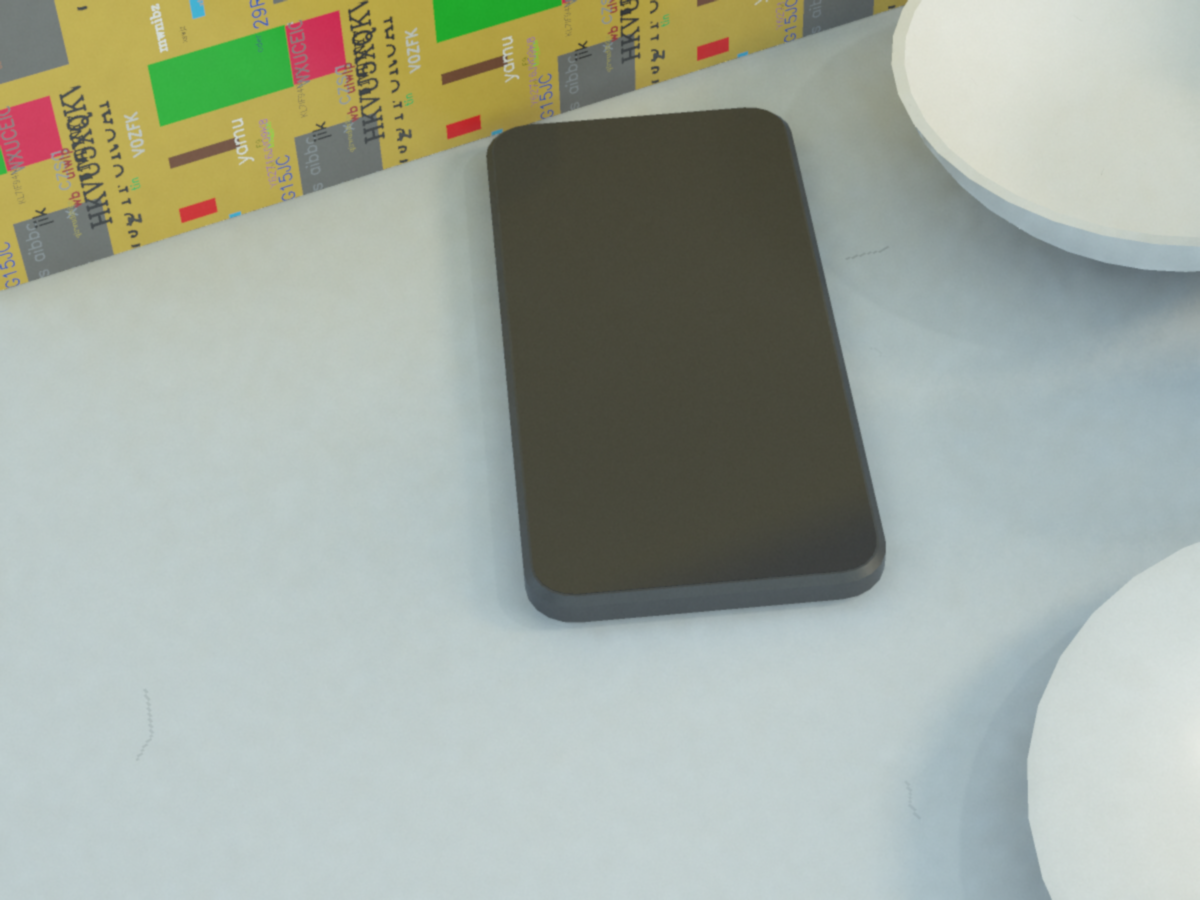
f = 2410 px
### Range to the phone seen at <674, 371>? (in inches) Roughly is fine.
21 inches

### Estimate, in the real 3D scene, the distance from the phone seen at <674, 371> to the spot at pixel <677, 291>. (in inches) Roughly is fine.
1 inch

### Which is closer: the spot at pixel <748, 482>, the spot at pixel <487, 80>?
The spot at pixel <748, 482>

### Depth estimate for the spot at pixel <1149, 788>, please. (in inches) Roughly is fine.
18 inches

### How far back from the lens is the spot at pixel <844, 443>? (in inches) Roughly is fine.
20 inches

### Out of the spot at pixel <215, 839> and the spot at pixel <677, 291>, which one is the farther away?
The spot at pixel <677, 291>

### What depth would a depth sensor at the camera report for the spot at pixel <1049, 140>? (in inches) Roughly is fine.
23 inches

